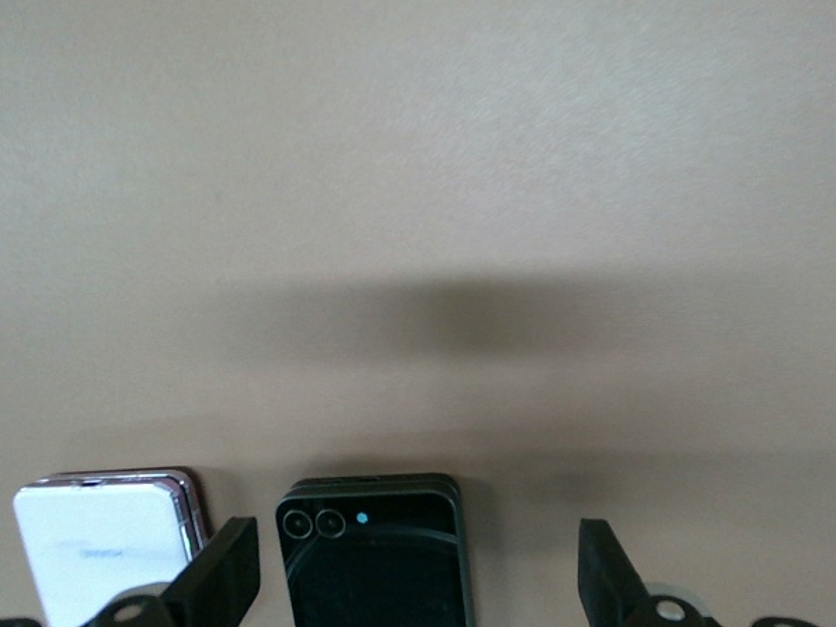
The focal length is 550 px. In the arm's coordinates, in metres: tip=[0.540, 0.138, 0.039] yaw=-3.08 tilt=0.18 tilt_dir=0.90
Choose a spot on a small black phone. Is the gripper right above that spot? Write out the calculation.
Small black phone: pixel (372, 544)
Spot straight below the gripper: (442, 457)
Offset right in the picture ≈ -0.026 m
Offset up in the picture ≈ -0.029 m
Picture right, in the arm's axes = (cos(yaw), sin(yaw)) = (cos(-3.08), sin(-3.08)) = (-0.998, -0.062)
Picture up, in the arm's axes = (-sin(yaw), cos(yaw)) = (0.062, -0.998)
Move = offset right · picture right + offset up · picture up = -0.026 · (-0.998, -0.062) + (-0.029) · (0.062, -0.998) = (0.024, 0.031) m
New position = tip + move = (0.540, 0.138) + (0.024, 0.031) = (0.564, 0.169) m
Length of the move = √(0.024² + 0.031²) = 0.039 m
Lined up (within 0.02 m)? 0.039 ≥ 0.02, so no
